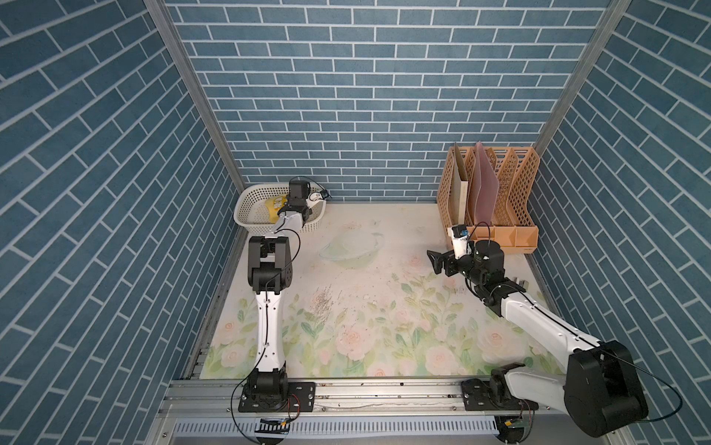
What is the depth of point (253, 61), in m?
0.821
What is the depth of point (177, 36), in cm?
76.1
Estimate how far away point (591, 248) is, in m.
0.819
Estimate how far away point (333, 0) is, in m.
0.713
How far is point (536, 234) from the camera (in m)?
1.030
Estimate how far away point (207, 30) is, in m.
0.761
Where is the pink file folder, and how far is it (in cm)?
(484, 183), 93.7 cm
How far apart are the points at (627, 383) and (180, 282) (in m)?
1.039
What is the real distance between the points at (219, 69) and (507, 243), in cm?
115.7
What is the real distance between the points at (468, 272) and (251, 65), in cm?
88.0
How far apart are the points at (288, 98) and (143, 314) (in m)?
0.744
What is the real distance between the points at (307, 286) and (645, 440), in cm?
99.6
